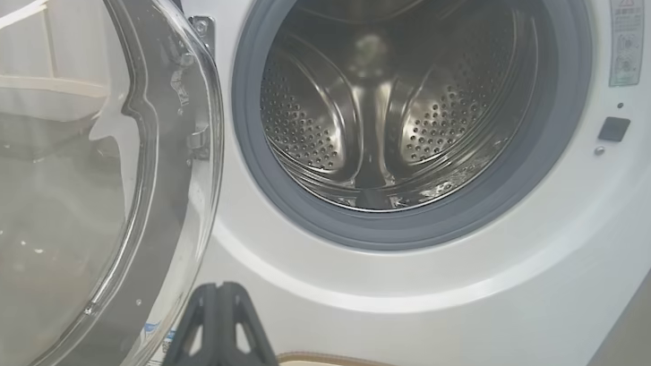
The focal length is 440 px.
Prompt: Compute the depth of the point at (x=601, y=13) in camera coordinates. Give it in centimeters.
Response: around 41.7 centimeters

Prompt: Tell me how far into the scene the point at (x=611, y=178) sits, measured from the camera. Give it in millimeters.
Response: around 476 millimeters

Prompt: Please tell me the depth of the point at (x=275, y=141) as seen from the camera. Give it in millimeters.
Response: around 473 millimeters

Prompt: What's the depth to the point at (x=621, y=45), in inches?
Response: around 16.8 inches

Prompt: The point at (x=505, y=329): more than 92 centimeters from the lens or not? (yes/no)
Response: no

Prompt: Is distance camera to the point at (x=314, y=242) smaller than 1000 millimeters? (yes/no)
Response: yes

